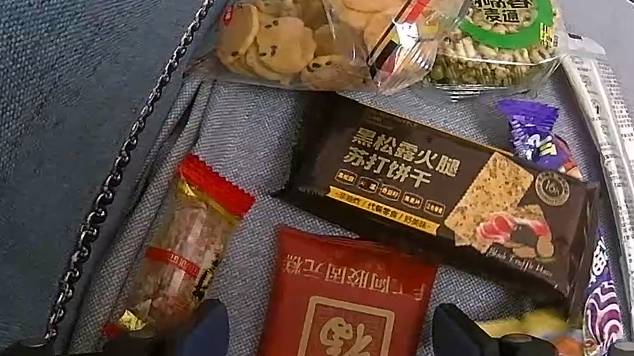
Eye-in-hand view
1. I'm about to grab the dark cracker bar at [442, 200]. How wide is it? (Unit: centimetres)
I'd say 4.3 cm.
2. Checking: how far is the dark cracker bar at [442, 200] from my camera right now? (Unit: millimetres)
Approximately 163 mm.
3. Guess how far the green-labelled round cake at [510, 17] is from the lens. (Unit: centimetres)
Around 20.0 cm.
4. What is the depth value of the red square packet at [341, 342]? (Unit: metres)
That's 0.158 m.
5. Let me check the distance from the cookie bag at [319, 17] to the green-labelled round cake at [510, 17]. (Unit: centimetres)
About 9.3 cm.
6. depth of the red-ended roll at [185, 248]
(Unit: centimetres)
Close to 15.7 cm.
